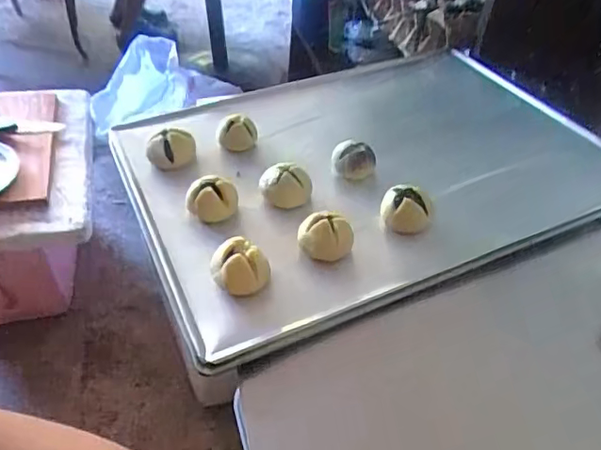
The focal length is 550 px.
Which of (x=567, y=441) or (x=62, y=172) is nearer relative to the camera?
(x=567, y=441)

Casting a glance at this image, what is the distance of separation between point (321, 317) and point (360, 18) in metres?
1.203

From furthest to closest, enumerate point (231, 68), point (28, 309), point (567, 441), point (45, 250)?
point (231, 68) > point (28, 309) > point (45, 250) > point (567, 441)

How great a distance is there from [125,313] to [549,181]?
1282 mm

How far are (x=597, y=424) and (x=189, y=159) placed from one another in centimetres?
43.1

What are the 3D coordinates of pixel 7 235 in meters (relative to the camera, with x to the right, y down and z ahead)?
(-0.586, 0.022, 1.090)

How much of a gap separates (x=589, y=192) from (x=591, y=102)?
191 mm

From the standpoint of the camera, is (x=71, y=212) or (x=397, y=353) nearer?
(x=397, y=353)

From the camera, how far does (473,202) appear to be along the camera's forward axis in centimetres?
51.1

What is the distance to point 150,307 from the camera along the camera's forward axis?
5.070ft

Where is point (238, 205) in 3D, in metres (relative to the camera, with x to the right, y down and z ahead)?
(-0.057, -0.018, 0.506)

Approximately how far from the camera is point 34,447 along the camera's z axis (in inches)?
12.02

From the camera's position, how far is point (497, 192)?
52.8 centimetres

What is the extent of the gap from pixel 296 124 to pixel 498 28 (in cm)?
31.4

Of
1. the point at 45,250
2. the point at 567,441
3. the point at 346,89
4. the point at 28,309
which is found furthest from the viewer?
the point at 28,309

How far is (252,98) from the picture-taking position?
0.649m

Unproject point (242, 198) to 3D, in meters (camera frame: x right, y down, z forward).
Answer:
(-0.054, -0.025, 0.511)

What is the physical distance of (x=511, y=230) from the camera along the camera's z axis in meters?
0.502

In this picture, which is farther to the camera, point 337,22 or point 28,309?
point 337,22

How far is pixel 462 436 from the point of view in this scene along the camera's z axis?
44.9 cm

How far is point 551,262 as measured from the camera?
0.476 metres

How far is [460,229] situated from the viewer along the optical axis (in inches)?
19.09

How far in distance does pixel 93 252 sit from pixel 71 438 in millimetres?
1262
